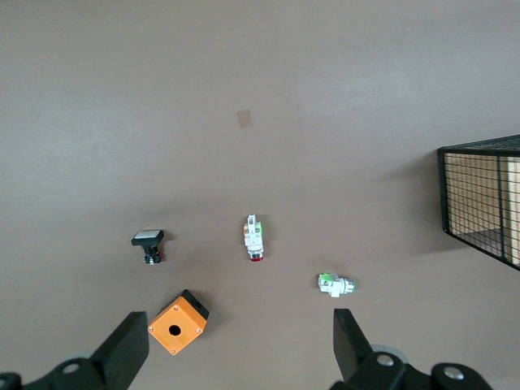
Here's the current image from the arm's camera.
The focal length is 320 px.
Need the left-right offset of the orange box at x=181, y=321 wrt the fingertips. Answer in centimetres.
left by 13.4
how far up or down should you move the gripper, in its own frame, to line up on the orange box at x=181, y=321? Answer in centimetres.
down by 18.9
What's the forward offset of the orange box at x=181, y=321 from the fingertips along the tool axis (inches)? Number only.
14.8
